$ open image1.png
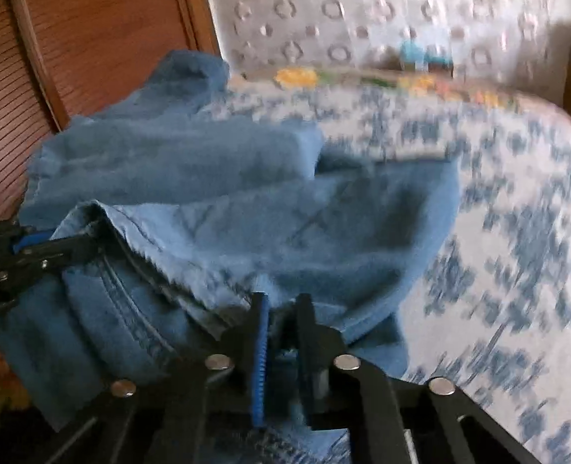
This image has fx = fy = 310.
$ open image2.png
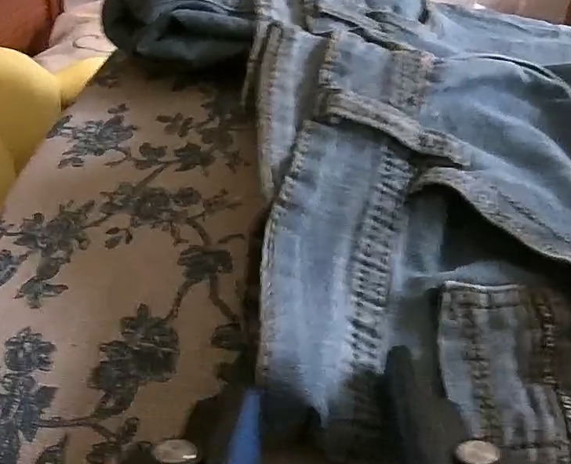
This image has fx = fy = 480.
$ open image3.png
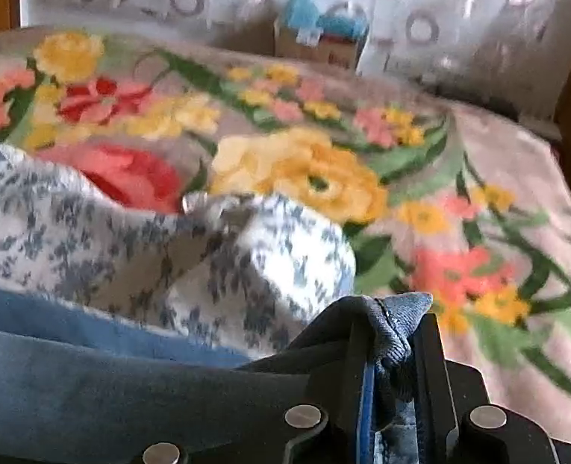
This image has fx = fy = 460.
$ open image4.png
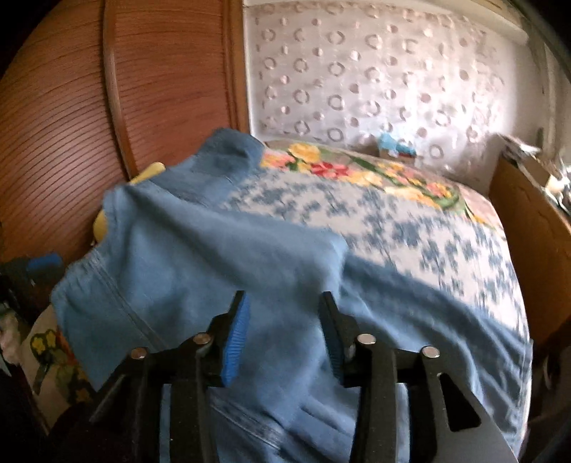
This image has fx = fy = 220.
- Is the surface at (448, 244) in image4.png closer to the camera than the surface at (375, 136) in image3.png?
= yes
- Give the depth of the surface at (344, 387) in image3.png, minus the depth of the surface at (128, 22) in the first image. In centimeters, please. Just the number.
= -65.2
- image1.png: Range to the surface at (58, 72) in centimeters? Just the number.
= 58.1
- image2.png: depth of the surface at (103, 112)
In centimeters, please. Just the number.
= 23.3
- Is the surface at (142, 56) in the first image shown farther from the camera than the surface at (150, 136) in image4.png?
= yes
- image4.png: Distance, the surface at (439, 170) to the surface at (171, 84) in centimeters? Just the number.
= 199.7
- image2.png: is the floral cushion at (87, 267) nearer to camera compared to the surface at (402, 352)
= no
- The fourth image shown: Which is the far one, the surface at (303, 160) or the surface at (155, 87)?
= surface at (303, 160)
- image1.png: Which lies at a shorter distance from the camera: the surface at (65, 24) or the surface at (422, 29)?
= surface at (65, 24)
